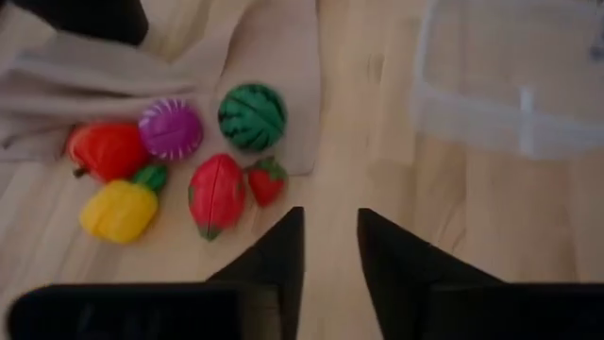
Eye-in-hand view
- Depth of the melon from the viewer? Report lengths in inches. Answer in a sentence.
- That's 10 inches.
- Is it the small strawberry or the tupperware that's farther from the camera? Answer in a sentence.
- The farther one is the tupperware.
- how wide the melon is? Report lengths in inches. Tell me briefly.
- Approximately 2 inches.
